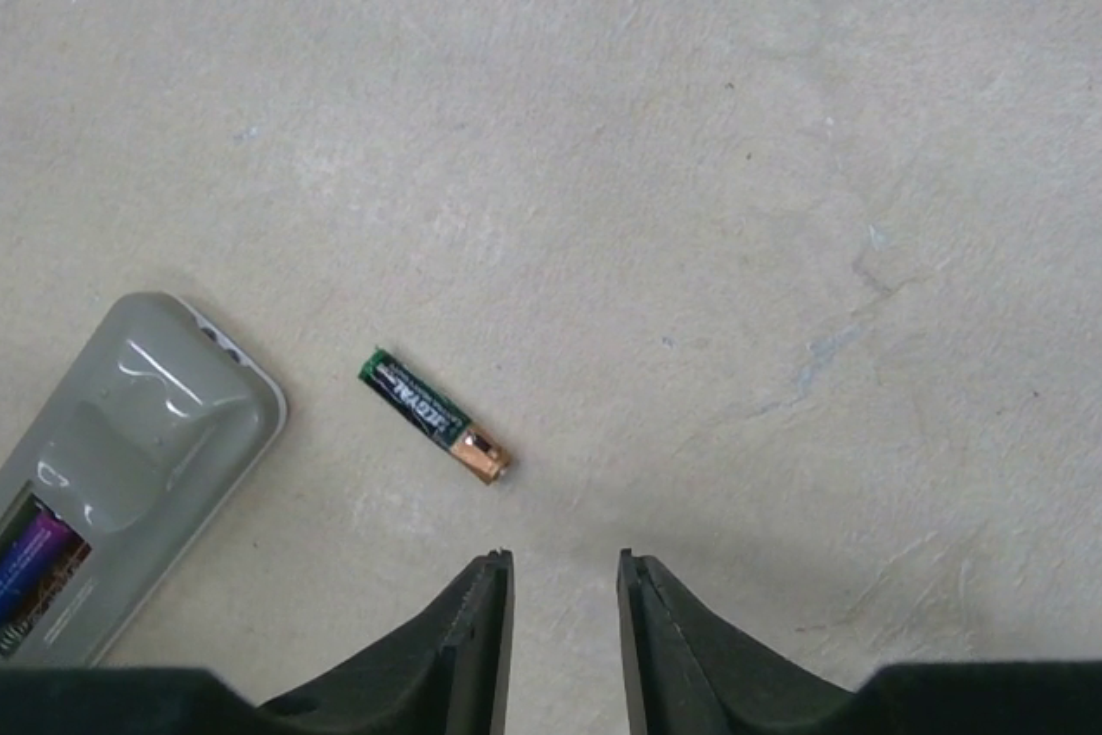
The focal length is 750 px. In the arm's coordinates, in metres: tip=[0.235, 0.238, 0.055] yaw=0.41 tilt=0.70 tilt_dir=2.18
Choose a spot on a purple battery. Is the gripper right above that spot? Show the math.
Purple battery: at (30, 557)
Where the gripper would land: (595, 508)
Error right in the image ≈ -0.144 m
Error up in the image ≈ -0.014 m
Image right, in the arm's axes = (cos(yaw), sin(yaw)) = (cos(0.41), sin(0.41)) = (0.917, 0.399)
Image up, in the arm's axes = (-sin(yaw), cos(yaw)) = (-0.399, 0.917)
Move = error right × image right + error up × image up = -0.144 × (0.917, 0.399) + (-0.014) × (-0.399, 0.917) = (-0.126, -0.070) m
Goal = tip + move = (0.235, 0.238) + (-0.126, -0.070) = (0.109, 0.168) m
Distance to move = √((-0.126)² + (-0.070)²) = 0.144 m
Lined up (within 0.02 m)? 0.144 ≥ 0.02, so no
